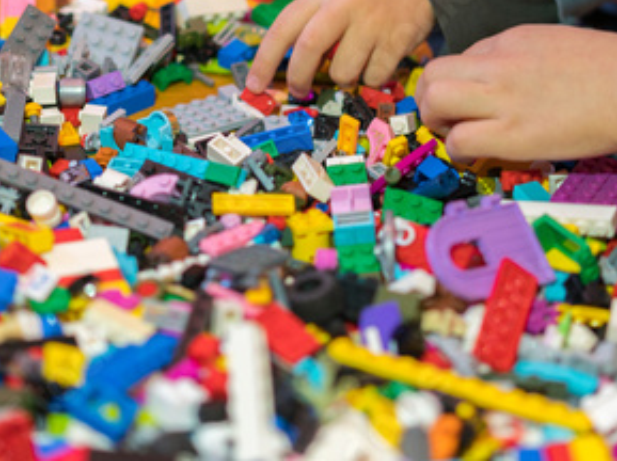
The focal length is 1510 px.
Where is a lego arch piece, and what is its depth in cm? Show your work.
Location: (489, 244)
Edge pixels: (425, 252), (539, 244)
Size in pixels = sqrt((539 - 425)^2 + (252 - 244)^2) = 114 px
Real size: about 4.2 cm
Depth = focal length * real size / size in pixels = 1510 * 4.2 / 114 = 55.6 cm
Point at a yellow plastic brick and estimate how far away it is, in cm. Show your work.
Location: (457, 387)
Edge pixels: (327, 348), (590, 425)
Size in pixels = sqrt((590 - 327)^2 + (425 - 348)^2) = 274 px
Real size: about 9.0 cm
Depth = focal length * real size / size in pixels = 1510 * 9.0 / 274 = 49.6 cm
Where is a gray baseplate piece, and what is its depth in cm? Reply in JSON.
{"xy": [77, 199], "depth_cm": 56.9}
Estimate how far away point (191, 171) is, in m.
0.60
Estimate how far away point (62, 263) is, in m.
0.54
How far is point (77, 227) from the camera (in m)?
0.56
